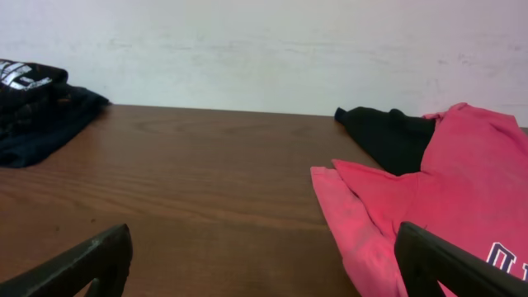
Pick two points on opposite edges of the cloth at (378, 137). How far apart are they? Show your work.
Actual span ≈ 14.5 cm
Edges: (345, 128), (424, 150)
Span in the image = √((424 − 345)² + (150 − 128)²) = 82 px
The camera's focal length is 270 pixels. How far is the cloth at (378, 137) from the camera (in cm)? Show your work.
Distance from the camera = focal length × actual span / span in the image = 270 × 14.5 / 82 = 47.7 cm
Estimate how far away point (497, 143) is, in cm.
43.8
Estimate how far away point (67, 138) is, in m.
0.498
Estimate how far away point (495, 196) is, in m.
0.341
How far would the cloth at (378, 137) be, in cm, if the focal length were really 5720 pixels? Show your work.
Distance from the camera = focal length × actual span / span in the image = 5720 × 14.5 / 82 = 1011.5 cm
